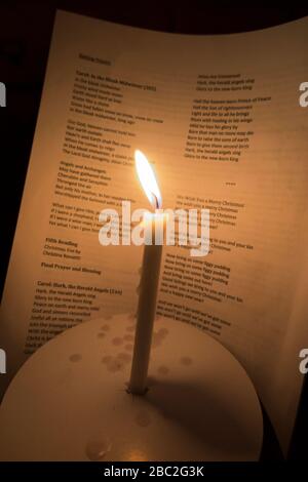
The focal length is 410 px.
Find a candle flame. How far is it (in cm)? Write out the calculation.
Position in the image: (148, 179)
Endpoints: (137, 150), (158, 208)
Size in pixels = √((158 − 137)² + (208 − 150)²) = 62 px
Real size ≈ 3.8 cm
Depth = focal length × real size / size in pixels = 410 × 3.8 / 62 = 25.1 cm
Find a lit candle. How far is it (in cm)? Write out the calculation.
Position in the image: (147, 276)
Endpoints: (141, 393), (145, 157)
Size in pixels = √((145 − 141)² + (393 − 157)²) = 236 px
Real size ≈ 13.4 cm
Depth = focal length × real size / size in pixels = 410 × 13.4 / 236 = 23.3 cm
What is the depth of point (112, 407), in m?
0.242
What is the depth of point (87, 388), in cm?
25.3
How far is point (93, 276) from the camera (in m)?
0.343
